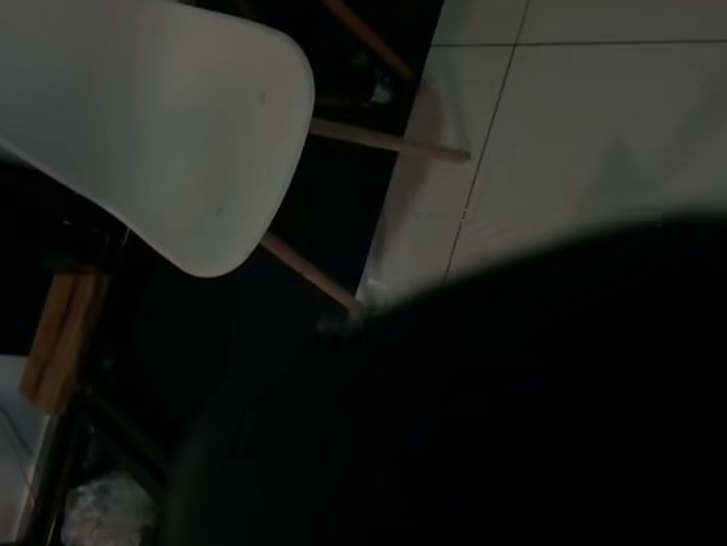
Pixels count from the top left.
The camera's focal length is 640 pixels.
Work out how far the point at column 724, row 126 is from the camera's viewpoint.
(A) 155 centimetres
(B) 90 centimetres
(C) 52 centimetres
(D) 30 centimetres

B

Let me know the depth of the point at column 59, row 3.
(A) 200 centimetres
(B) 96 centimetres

B

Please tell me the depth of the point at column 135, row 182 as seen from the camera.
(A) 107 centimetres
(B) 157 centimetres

A

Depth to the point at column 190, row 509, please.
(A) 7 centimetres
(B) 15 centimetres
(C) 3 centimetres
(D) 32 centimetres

B

